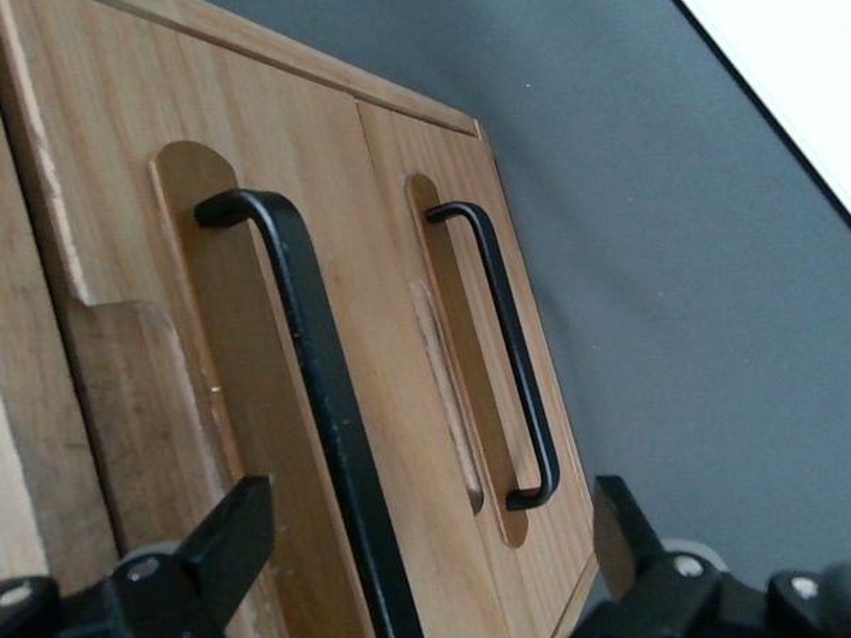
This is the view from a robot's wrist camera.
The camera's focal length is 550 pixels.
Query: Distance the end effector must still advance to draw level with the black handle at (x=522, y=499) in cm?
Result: 13.3
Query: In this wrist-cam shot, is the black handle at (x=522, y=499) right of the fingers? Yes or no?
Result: yes
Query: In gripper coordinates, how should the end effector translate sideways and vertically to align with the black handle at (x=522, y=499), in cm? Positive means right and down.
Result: (4.2, 7.4)
